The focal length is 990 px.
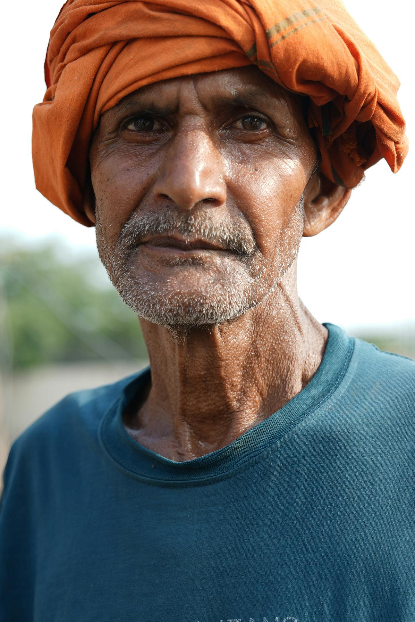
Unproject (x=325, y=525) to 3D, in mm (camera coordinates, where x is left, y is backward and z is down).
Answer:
(-178, -1513, 321)

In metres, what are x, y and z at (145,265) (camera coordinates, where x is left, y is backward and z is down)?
(0.10, -1.60, -0.07)

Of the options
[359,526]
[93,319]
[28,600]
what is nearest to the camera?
[359,526]

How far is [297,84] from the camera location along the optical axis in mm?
1542

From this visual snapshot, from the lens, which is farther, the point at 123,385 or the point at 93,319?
the point at 93,319

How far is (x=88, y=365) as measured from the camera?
2916cm

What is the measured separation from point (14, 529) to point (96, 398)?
0.29m

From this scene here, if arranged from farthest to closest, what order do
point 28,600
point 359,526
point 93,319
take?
point 93,319, point 28,600, point 359,526

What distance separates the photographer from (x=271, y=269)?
162 cm

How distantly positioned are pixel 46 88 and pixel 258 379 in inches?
26.5

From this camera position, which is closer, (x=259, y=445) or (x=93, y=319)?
(x=259, y=445)

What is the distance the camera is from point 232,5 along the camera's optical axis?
1489 millimetres

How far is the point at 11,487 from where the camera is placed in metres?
1.92

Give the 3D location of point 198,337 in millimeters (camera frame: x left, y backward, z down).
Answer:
(15, -1675, 45)

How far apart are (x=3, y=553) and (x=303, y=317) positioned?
71 cm

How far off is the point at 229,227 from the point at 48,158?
1.37 feet

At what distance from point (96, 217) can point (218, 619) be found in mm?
710

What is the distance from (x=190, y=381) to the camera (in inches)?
67.5

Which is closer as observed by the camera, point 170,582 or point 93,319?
point 170,582

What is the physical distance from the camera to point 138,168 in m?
1.61

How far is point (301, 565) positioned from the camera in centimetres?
150

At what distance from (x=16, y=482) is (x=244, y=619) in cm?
61

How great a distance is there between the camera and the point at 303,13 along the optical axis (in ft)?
5.00
